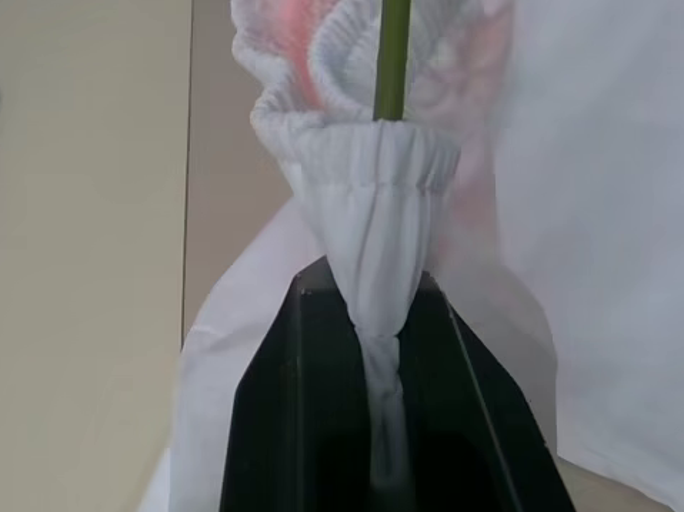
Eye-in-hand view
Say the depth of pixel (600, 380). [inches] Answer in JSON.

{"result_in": 8.1}

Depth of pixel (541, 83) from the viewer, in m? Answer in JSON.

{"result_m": 0.247}

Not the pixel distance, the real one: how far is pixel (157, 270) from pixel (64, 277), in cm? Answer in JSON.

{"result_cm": 7.2}

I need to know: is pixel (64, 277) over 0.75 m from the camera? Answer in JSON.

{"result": false}

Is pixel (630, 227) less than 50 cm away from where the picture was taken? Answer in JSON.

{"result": true}

